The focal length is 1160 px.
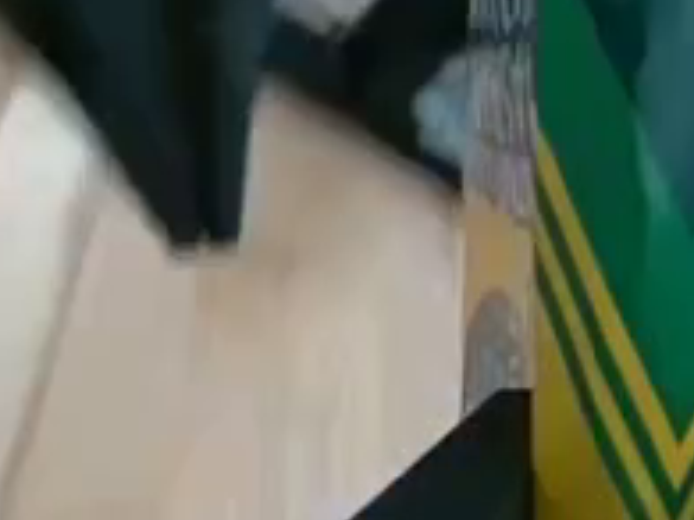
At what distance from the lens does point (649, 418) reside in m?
0.086

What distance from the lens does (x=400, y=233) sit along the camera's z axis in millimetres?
623

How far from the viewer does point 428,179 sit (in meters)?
0.688

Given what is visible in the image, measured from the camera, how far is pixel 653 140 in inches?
3.32

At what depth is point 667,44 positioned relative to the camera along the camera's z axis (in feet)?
0.273

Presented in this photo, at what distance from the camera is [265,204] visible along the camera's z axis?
0.557 meters

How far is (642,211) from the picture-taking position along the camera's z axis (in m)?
0.085

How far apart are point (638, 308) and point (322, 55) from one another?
0.594 meters

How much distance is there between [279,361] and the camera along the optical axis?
1.591ft

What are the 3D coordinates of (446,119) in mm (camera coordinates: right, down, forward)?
(61, -83, 682)

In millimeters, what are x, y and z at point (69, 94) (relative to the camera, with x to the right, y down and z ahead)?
(-64, -39, 285)

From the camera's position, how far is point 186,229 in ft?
0.944

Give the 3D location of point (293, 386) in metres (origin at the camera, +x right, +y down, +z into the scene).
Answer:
(-0.019, 0.051, 0.481)
